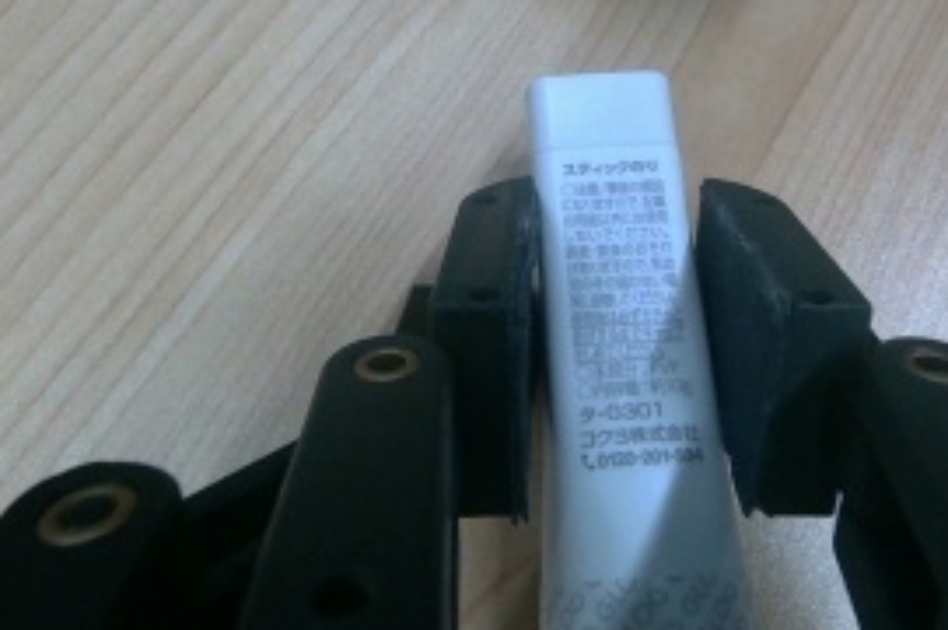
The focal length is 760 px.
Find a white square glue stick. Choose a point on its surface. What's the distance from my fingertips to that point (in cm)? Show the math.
Where the fingertips would meet: at (610, 271), depth ≈ 11.4 cm
White square glue stick: at (610, 257), depth ≈ 8.8 cm
Ahead = object depth - fingertip depth = 8.8 - 11.4 = -2.6 cm
Right of the fingertips ≈ -0.2 cm
Down from the fingertips ≈ -0.3 cm
Straight-line distance = √(ahead² + right² + down²) = √((-2.6)² + (-0.2)² + (-0.3)²) = 2.6 cm
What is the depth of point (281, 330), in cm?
11.0
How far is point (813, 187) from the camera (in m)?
0.118
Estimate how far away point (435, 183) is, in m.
0.119
